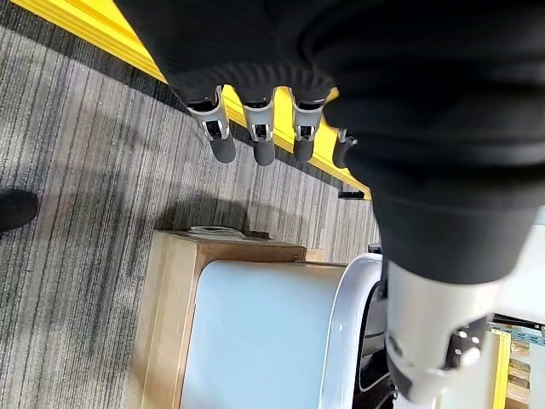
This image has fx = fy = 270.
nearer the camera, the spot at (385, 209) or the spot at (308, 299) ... the spot at (385, 209)
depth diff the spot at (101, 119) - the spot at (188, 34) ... 43.6 cm
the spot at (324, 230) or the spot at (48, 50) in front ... the spot at (48, 50)
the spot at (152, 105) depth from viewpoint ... 57.5 cm
